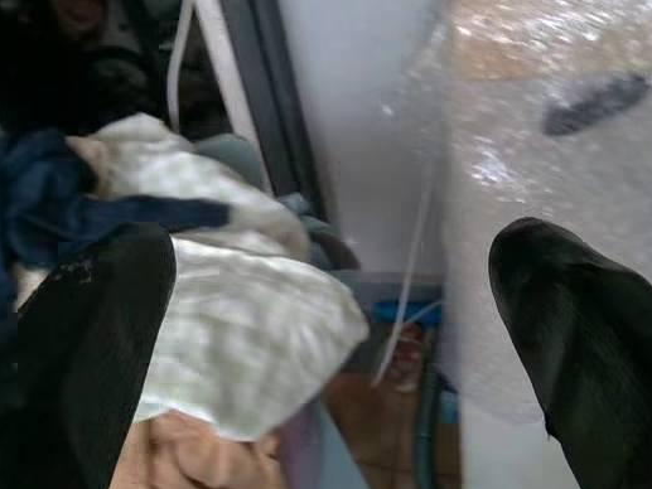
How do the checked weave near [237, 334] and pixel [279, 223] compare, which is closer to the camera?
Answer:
The checked weave near [237, 334] is nearer.
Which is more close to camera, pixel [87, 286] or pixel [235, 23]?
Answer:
The closer one is pixel [87, 286].
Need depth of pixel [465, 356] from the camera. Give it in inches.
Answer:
The camera is 16.5in from pixel [465, 356].
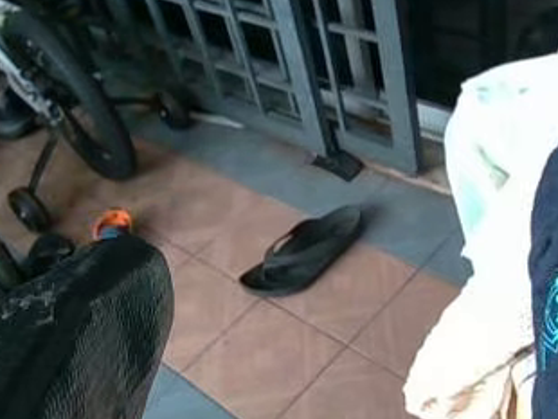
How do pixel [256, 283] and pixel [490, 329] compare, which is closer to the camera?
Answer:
Pixel [490, 329] is nearer.
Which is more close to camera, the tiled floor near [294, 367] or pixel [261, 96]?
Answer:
The closer one is the tiled floor near [294, 367].
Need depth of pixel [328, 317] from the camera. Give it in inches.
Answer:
The camera is 43.0in from pixel [328, 317].
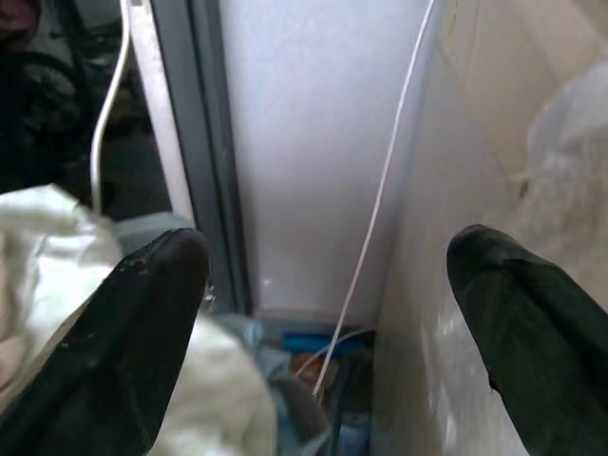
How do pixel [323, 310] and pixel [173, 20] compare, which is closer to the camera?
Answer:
Pixel [173, 20] is nearer.
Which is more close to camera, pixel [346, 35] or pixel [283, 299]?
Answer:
The closer one is pixel [346, 35].
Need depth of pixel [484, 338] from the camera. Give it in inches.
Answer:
The camera is 3.4in from pixel [484, 338].
